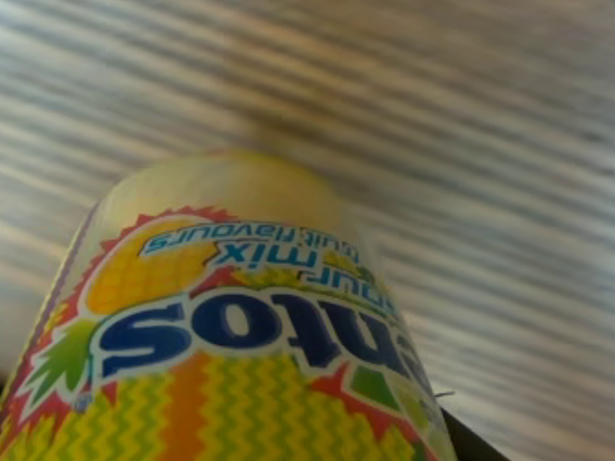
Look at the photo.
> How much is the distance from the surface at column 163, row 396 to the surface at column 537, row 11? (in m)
0.083 m or so.
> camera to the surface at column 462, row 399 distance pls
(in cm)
19.2 cm.
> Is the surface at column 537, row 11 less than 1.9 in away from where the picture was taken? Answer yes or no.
no
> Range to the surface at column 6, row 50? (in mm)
Estimated at 120 mm.
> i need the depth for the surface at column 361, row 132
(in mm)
Maybe 122 mm.
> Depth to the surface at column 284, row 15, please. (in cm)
About 10.6 cm.
